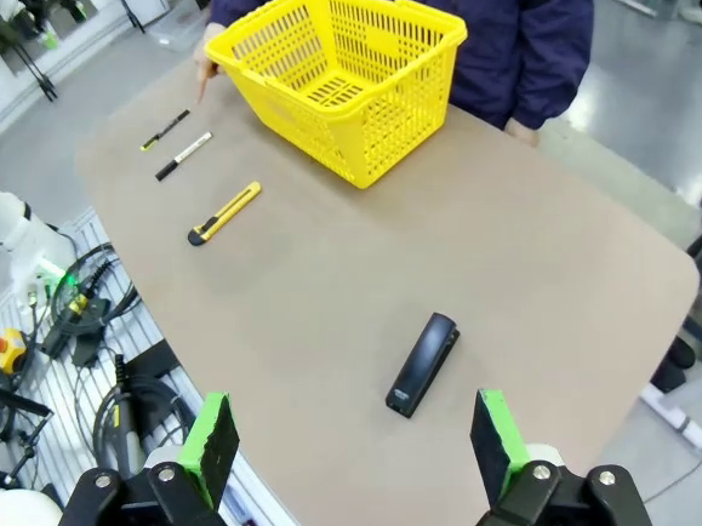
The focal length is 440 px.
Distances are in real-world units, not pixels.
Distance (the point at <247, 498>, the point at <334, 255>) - 15.3in
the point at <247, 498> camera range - 22.9in
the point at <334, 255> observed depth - 23.9in
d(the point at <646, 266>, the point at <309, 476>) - 20.0in
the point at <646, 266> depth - 19.7in
